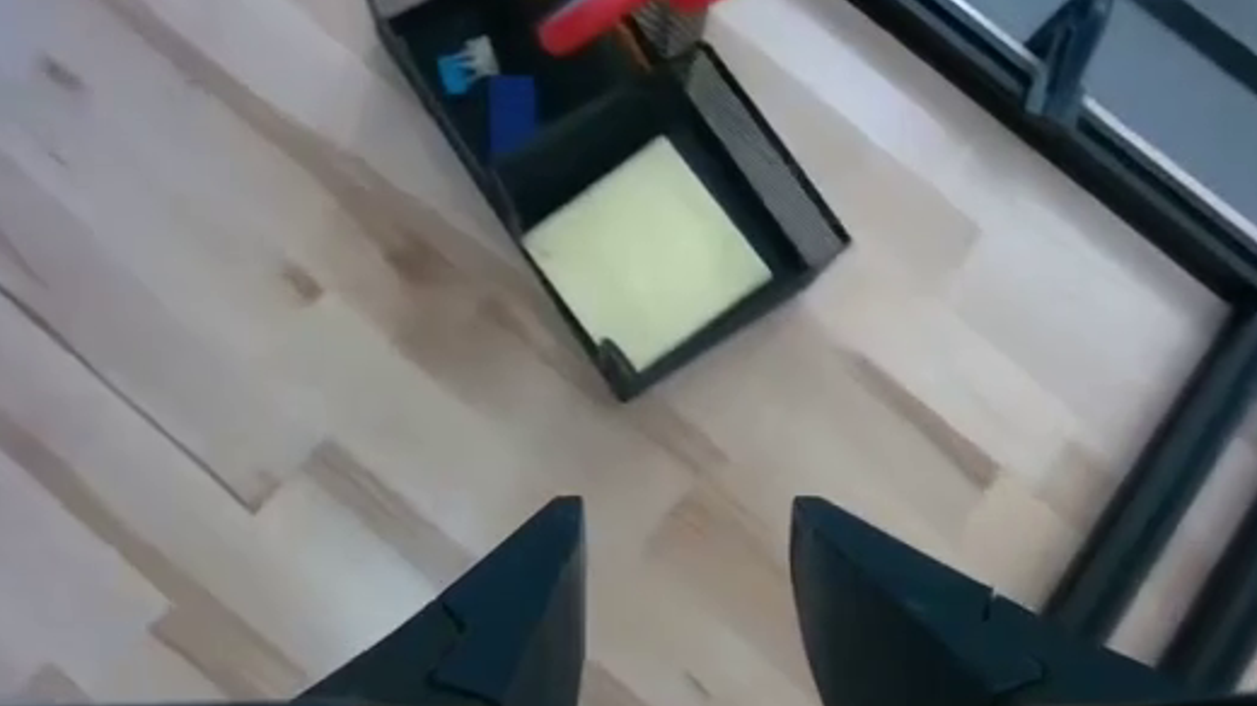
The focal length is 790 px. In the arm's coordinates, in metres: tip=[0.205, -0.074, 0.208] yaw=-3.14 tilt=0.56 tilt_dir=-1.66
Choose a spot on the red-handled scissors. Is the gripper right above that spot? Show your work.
Red-handled scissors: at (634, 1)
Going straight down, the gripper lands at: (627, 543)
Offset right in the picture ~ -0.006 m
Offset up in the picture ~ 0.146 m
Picture right, in the arm's axes = (cos(yaw), sin(yaw)) = (cos(-3.14), sin(-3.14)) = (-1.000, -0.002)
Picture up, in the arm's axes = (-sin(yaw), cos(yaw)) = (0.002, -1.000)
Move = offset right * picture right + offset up * picture up = -0.006 * (-1.000, -0.002) + 0.146 * (0.002, -1.000) = (0.006, -0.146) m
Goal = tip + move = (0.205, -0.074) + (0.006, -0.146) = (0.211, -0.220) m
Distance to move = sqrt(0.006**2 + (-0.146)**2) = 0.146 m
Lined up (within 0.02 m)? 0.146 >= 0.02, so no
